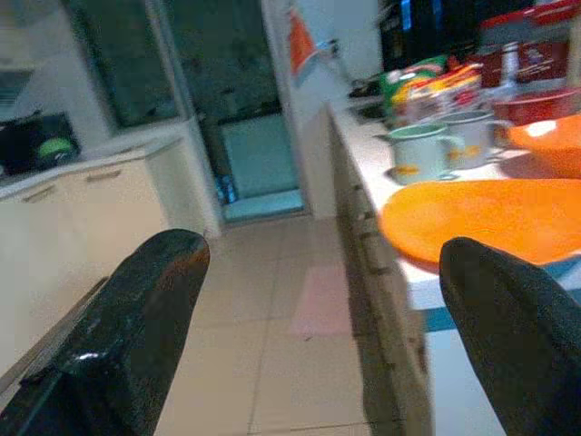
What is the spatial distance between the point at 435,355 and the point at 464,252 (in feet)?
1.152

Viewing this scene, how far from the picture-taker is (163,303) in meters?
0.072

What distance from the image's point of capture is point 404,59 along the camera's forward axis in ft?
2.720

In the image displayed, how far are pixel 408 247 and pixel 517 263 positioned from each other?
30.2cm

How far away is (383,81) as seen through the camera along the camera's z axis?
2.580 feet

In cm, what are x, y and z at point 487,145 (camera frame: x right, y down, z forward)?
(30.2, -11.1, 57.7)

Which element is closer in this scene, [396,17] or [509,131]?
[509,131]

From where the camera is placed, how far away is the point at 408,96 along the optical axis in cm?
68.5

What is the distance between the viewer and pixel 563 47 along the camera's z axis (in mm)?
648

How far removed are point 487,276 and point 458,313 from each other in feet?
0.061

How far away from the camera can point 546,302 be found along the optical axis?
0.066 meters

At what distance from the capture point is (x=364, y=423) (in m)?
1.032

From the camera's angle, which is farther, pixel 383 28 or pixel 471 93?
pixel 383 28

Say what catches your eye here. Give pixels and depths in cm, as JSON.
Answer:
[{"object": "plate", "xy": [486, 222], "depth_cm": 40.9}]

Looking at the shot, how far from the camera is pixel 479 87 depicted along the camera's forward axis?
688mm

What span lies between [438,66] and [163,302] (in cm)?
82.1

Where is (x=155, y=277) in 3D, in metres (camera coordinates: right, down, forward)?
(-0.027, 0.012, 0.071)

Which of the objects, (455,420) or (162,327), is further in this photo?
(455,420)
